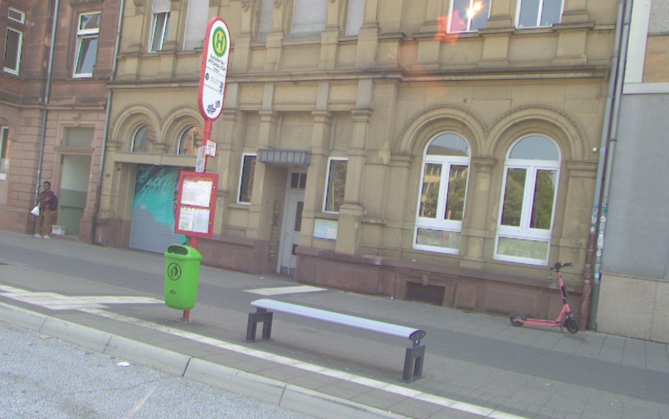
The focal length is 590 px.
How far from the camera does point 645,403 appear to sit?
6.42m

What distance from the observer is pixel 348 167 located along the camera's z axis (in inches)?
537

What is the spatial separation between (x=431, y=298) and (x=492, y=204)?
237 centimetres

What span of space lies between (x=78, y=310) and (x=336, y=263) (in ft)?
24.8

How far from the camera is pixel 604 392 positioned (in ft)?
21.9

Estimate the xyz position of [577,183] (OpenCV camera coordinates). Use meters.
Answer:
(4.66, -0.46, 12.06)

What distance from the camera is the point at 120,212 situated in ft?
58.5

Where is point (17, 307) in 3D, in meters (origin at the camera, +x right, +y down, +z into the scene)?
(-3.55, 1.06, 6.28)

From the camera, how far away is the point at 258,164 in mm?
14844

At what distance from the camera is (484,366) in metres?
7.24

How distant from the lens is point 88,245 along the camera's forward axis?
17293mm

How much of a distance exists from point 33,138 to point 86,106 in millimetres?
2592

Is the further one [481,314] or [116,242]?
[116,242]

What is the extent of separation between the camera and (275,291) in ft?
39.1

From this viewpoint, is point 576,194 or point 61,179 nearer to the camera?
point 576,194

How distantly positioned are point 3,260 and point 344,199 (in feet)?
24.6

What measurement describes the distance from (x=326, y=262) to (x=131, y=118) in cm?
808

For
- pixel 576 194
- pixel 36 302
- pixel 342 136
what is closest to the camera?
pixel 36 302

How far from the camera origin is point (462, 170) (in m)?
16.2

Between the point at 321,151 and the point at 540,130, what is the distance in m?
4.70

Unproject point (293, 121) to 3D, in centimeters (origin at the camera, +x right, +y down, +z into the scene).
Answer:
(-106, -212, 1507)

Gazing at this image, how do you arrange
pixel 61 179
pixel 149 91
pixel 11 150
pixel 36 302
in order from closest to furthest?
1. pixel 36 302
2. pixel 149 91
3. pixel 61 179
4. pixel 11 150

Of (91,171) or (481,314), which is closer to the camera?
(481,314)
